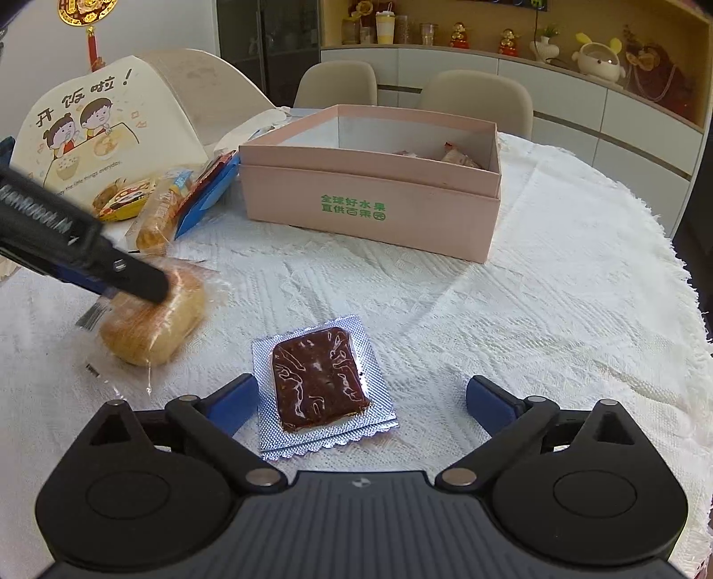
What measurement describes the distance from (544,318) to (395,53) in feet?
4.52

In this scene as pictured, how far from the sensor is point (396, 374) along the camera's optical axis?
6.23 inches

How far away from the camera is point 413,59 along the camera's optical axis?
42.20 inches

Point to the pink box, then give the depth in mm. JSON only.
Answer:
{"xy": [369, 205], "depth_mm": 226}

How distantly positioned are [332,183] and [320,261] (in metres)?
0.06

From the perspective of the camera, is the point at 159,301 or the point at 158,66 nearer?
the point at 159,301

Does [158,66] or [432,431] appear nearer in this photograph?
[432,431]

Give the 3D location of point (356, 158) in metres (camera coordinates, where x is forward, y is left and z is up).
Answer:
(0.209, 0.004, 0.096)

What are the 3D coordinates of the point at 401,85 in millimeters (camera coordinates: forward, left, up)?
(1176, -160, 905)

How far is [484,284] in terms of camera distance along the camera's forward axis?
0.681 ft

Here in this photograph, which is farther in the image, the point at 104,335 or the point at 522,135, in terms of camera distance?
the point at 522,135

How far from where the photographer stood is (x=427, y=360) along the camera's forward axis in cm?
16.4

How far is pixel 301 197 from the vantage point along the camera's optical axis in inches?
9.49

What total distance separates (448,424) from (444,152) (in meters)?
0.32

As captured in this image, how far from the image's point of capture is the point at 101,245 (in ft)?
0.36

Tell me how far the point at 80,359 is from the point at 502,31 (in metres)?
1.64

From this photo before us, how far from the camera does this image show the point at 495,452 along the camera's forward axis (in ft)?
0.21

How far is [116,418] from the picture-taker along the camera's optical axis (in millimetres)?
63

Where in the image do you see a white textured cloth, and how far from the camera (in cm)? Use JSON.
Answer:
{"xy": [534, 312], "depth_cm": 18.8}

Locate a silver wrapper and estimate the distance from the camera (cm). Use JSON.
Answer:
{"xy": [319, 379], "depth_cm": 14.9}
